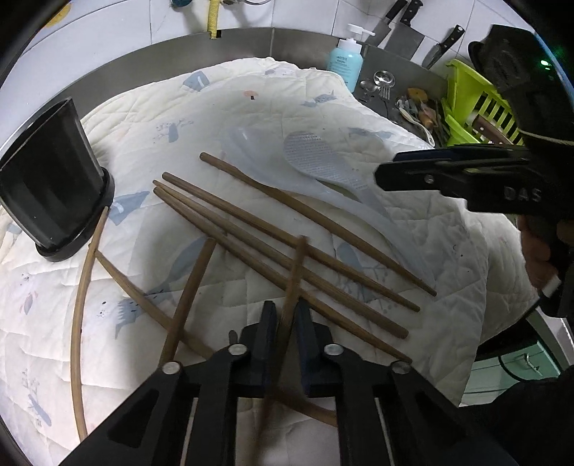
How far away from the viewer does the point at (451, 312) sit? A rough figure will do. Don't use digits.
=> One hundred thirty-eight millimetres.
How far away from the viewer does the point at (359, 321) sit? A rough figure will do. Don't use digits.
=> One hundred thirty-one millimetres.
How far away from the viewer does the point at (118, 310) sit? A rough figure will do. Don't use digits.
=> One hundred thirteen millimetres.
